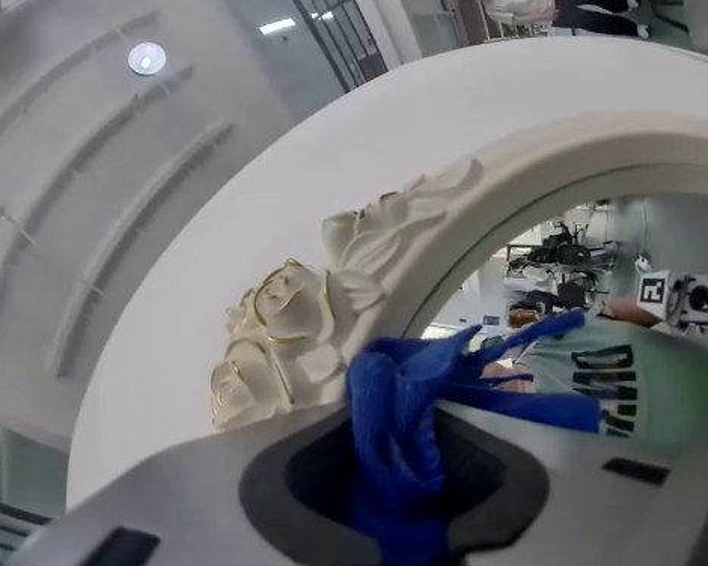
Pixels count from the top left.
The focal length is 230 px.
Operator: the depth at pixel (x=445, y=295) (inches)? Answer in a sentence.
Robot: The distance between the lens and pixel (x=445, y=295) is 5.8 in.
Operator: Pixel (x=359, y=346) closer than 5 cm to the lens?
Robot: no
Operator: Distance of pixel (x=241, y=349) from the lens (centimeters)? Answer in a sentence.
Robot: Pixel (x=241, y=349) is at a depth of 10.4 cm.
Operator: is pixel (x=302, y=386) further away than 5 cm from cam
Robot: yes
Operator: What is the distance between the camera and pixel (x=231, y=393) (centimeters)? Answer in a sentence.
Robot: From the viewpoint of this photo, pixel (x=231, y=393) is 9.3 cm away.
